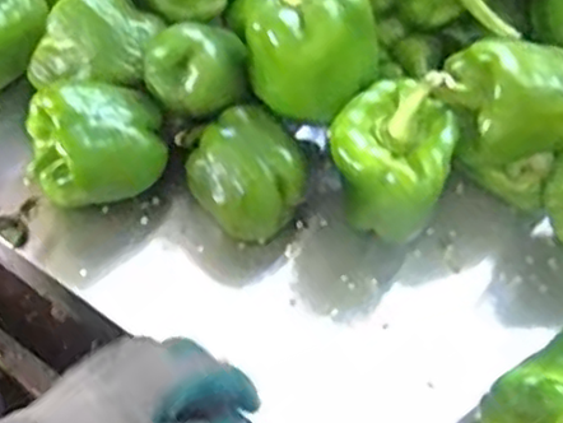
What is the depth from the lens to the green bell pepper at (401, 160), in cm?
50.7
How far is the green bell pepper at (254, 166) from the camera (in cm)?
54.7
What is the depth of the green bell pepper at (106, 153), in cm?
52.9
